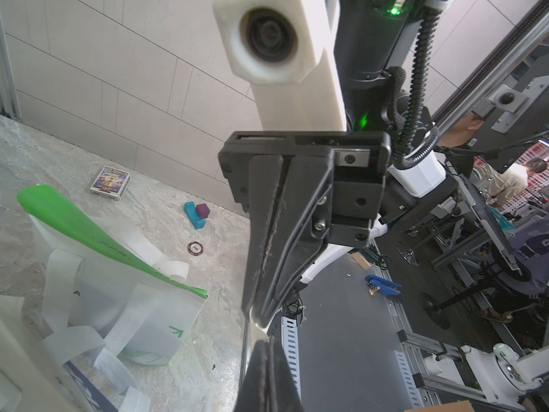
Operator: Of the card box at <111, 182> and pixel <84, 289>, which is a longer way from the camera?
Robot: the card box at <111, 182>
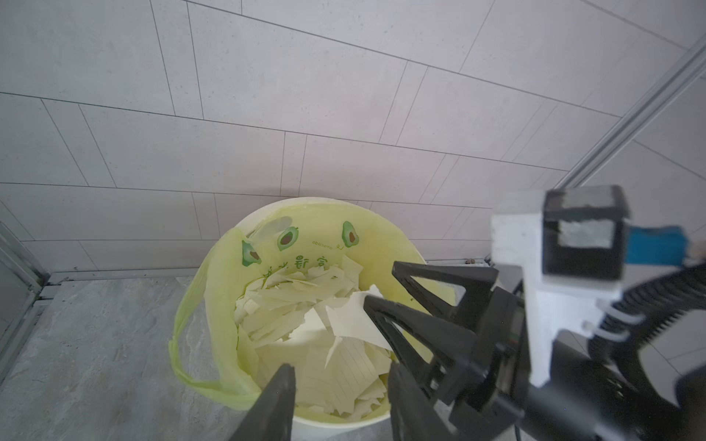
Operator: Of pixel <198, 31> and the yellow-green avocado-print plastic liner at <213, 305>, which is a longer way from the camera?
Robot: pixel <198, 31>
